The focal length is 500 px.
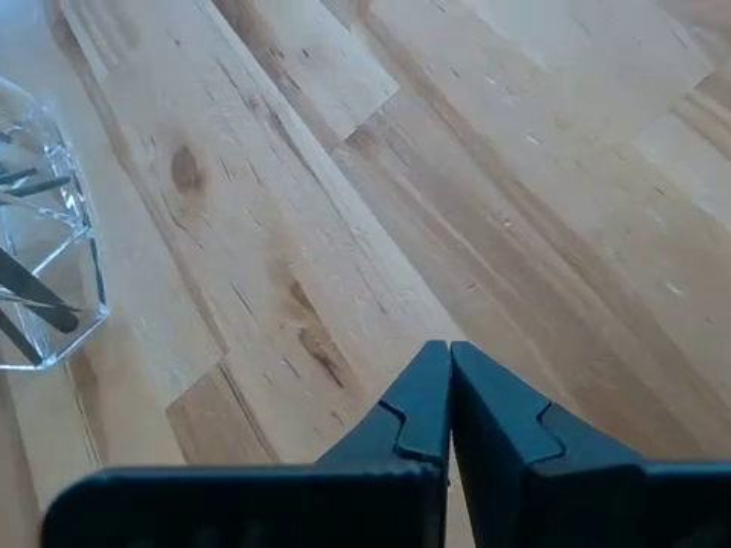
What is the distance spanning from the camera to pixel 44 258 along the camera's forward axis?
0.300 metres

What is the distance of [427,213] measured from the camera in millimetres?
198

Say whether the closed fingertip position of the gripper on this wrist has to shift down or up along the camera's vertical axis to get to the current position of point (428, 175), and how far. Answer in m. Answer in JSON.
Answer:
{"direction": "up", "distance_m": 0.059}

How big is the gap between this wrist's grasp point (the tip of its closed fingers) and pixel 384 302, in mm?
91

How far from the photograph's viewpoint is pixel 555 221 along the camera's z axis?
0.174 meters

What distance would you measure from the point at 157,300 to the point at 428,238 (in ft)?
0.472

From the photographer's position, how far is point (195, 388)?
23.1cm

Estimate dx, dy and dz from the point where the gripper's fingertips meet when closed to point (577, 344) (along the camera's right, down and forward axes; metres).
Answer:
(0.052, 0.005, 0.054)

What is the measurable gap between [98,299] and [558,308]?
0.761 feet

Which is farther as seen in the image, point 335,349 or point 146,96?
point 146,96

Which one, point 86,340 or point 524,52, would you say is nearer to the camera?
point 524,52

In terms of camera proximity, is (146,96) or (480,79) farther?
(146,96)

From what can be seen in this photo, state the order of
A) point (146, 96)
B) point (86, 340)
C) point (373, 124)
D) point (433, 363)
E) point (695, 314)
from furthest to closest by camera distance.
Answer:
1. point (146, 96)
2. point (86, 340)
3. point (373, 124)
4. point (695, 314)
5. point (433, 363)

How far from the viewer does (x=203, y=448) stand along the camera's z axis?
0.728ft

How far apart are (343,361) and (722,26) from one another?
7.29 inches

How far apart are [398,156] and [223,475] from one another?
18.8 cm

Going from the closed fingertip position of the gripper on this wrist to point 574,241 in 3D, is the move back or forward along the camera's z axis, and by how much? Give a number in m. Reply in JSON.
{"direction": "forward", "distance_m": 0.062}

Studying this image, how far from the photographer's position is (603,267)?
6.43 inches

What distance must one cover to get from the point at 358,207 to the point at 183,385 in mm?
116

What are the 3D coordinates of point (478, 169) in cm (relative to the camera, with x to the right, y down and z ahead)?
(4.5, -4.1, 19.2)

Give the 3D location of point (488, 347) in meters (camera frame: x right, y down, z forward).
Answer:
(0.044, 0.027, 0.175)

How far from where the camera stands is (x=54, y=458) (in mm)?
262

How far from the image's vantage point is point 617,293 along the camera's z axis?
0.523 feet

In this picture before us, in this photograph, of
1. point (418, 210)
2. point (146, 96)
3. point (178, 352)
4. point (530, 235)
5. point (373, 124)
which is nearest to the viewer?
point (530, 235)

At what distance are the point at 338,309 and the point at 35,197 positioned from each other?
22.0cm

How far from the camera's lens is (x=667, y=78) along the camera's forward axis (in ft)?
0.549

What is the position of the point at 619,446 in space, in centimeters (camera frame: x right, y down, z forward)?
(3.3, 2.2, 6.1)
